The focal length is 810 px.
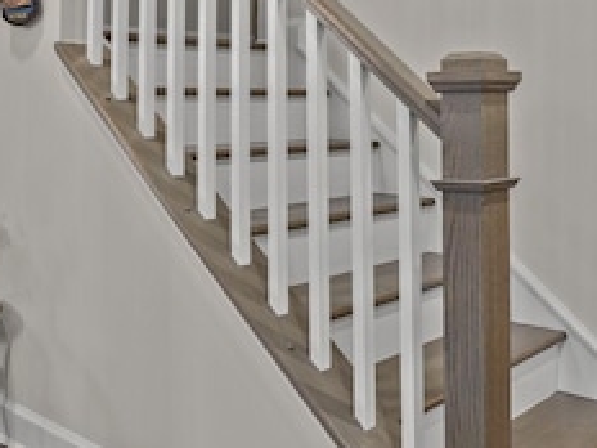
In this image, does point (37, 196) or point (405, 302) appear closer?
point (405, 302)

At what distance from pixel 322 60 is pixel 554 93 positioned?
3.63 ft

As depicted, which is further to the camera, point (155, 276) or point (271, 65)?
point (155, 276)

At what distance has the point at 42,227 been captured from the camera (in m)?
2.65

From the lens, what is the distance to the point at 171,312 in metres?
2.15

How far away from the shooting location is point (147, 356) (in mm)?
2267

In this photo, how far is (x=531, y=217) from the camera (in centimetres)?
263

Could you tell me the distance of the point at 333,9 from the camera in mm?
1652

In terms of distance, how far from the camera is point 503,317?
1.51 metres

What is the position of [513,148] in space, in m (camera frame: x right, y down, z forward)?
(0.72, -0.25, 2.64)

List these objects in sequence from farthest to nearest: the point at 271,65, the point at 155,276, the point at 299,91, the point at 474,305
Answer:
the point at 299,91
the point at 155,276
the point at 271,65
the point at 474,305

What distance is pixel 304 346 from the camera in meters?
1.86

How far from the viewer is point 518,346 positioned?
236cm

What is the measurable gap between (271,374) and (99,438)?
2.65ft

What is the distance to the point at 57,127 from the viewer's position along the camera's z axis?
2.54 metres

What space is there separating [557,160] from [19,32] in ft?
5.68

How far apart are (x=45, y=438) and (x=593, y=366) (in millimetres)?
1639

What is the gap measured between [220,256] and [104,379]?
652 mm

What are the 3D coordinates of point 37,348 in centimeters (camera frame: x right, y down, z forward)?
(-75, 36, 273)

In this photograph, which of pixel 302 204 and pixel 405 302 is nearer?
pixel 405 302

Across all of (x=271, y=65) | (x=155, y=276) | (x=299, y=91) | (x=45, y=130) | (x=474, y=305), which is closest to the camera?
(x=474, y=305)

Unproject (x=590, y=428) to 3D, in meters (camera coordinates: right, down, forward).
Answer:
(0.82, 0.57, 2.24)

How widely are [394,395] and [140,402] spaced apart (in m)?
0.73
